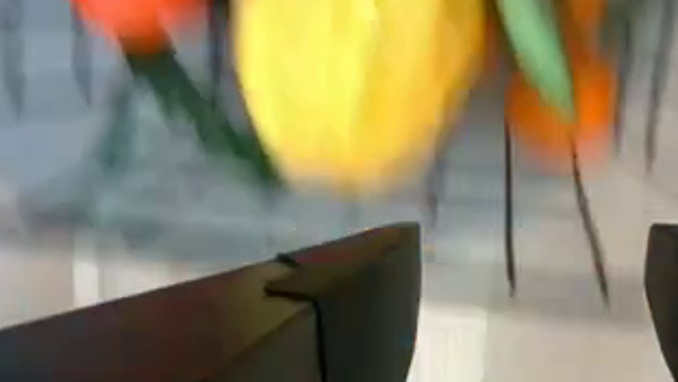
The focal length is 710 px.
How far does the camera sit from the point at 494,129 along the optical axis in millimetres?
291

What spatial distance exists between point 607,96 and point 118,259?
225 millimetres

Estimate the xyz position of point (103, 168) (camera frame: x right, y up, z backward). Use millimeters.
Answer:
(-100, 11, -331)

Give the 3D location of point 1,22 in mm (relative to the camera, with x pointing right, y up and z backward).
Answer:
(-140, 72, -324)

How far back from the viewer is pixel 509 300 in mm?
306

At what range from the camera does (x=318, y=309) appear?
0.205 feet

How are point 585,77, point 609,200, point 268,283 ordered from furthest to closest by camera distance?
point 609,200
point 585,77
point 268,283

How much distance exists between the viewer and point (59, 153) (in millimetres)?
334

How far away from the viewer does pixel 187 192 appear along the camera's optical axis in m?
0.326

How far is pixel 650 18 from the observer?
0.268m

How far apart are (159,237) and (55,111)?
0.070 metres

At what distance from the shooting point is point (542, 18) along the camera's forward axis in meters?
0.196

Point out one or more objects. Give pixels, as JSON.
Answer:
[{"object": "yellow fruit", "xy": [357, 3]}]

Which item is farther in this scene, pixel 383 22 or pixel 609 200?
pixel 609 200

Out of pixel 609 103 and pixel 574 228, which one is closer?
pixel 609 103

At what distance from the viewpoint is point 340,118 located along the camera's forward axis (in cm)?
19.2

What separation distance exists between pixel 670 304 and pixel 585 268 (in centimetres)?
20.9

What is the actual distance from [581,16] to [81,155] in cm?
22.2
